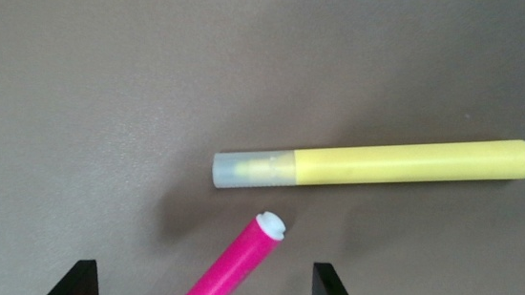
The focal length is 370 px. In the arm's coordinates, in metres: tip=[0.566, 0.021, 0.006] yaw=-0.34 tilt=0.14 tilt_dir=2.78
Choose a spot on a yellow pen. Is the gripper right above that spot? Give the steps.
Yellow pen: at (510, 159)
Where the gripper would land: (209, 271)
Gap right in the picture ≈ 0.128 m
Gap up in the picture ≈ 0.049 m
Picture right, in the arm's axes = (cos(yaw), sin(yaw)) = (cos(-0.34), sin(-0.34)) = (0.943, -0.333)
Picture up, in the arm's axes = (-sin(yaw), cos(yaw)) = (0.333, 0.943)
Move = gap right · picture right + gap up · picture up = 0.128 · (0.943, -0.333) + 0.049 · (0.333, 0.943) = (0.137, 0.004) m
New position = tip + move = (0.566, 0.021) + (0.137, 0.004) = (0.703, 0.025) m
Distance to move = √(0.137² + 0.004²) = 0.137 m
Lined up (within 0.02 m)? 0.137 ≥ 0.02, so no
